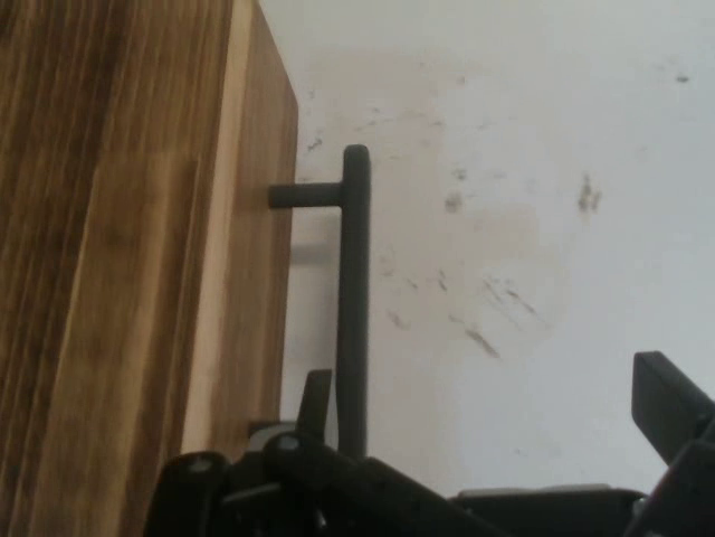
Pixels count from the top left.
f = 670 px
Checking: how far is the handle at pixel 354,290 from my camera right now? I need it in centimetres. Roughly is fine. -> About 33 centimetres.
In this picture, how far from the camera is the point at 591,67? I need it in centimetres. Roughly is fine. -> About 45 centimetres.
Measure the handle at pixel 354,290 to the point at 130,275, straight line. I need it in centimetres. Roughly is fine. -> About 11 centimetres.
Looking at this photo, what's the depth of the point at 130,275? I need it in centimetres. Roughly is fine. -> About 28 centimetres.
